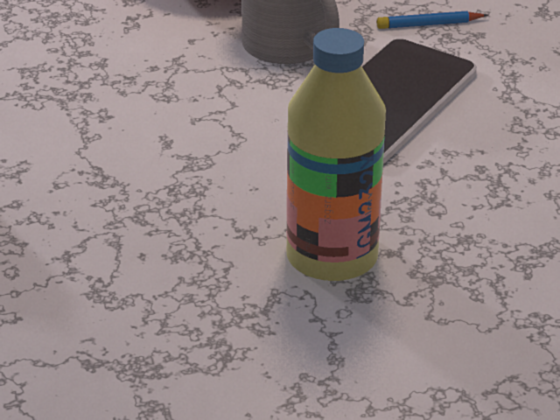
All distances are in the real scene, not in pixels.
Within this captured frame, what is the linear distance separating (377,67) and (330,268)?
0.244 metres

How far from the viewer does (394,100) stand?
1229 mm

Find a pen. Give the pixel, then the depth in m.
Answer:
(427,19), 1.323 m

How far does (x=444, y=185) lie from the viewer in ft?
3.800

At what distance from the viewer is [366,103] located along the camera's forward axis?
1.013 meters

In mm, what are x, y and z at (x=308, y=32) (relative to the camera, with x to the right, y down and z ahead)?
(21, -132, 1271)

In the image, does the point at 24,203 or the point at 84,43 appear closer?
the point at 24,203

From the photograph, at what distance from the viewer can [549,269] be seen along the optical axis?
1086 mm

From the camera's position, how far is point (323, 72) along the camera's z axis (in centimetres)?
100.7

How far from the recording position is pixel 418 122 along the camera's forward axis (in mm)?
1207

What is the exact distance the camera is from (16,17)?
1.336 meters

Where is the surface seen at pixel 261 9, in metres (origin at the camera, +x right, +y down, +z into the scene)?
(-0.014, -0.149, 1.261)

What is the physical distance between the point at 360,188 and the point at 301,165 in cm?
3.9

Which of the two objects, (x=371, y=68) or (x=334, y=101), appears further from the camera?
(x=371, y=68)

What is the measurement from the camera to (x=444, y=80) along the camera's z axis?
4.104ft

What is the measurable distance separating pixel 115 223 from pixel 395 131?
213mm

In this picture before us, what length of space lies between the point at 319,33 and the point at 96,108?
0.273 meters

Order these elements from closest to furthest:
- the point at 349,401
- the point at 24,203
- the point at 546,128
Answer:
1. the point at 349,401
2. the point at 24,203
3. the point at 546,128
